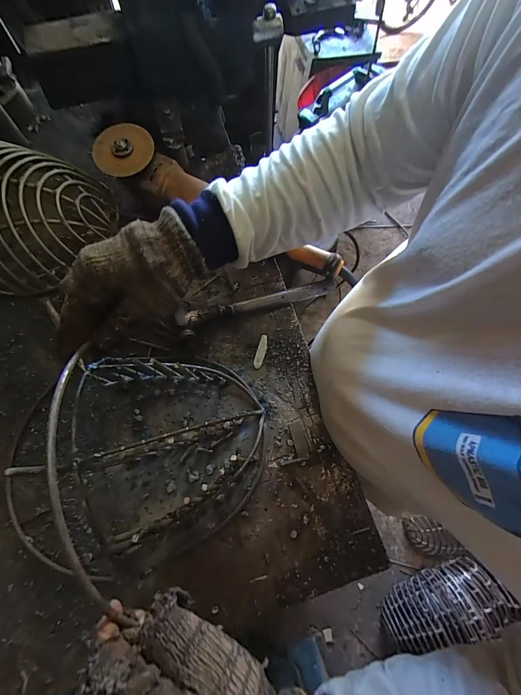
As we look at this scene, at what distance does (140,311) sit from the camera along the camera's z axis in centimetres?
26.2

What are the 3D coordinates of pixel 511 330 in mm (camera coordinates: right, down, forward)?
(142, -10, 166)

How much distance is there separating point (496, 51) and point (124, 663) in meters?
0.410

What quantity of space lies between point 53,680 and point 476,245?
535 millimetres

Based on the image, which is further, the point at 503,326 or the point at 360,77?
the point at 360,77

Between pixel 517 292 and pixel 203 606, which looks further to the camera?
pixel 203 606

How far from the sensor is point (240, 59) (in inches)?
22.12

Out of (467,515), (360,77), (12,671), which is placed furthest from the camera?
(360,77)

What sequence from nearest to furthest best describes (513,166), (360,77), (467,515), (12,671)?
(513,166), (467,515), (12,671), (360,77)

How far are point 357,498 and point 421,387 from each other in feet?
0.686

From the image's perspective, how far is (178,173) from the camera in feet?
1.408

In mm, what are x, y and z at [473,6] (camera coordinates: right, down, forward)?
(130, -208, 181)

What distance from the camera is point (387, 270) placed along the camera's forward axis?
11.12 inches

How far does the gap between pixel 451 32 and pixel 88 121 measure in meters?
0.597

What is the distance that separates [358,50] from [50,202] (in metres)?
1.610

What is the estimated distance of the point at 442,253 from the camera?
7.68 inches

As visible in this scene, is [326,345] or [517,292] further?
[326,345]

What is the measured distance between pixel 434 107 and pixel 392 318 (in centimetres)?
15.2

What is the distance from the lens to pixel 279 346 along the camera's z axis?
417 mm

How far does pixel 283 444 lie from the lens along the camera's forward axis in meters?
0.373

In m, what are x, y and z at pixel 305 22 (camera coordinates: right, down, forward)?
(0.144, -1.039, 0.951)

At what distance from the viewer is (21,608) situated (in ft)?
1.045

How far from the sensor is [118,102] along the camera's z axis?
48.2 centimetres
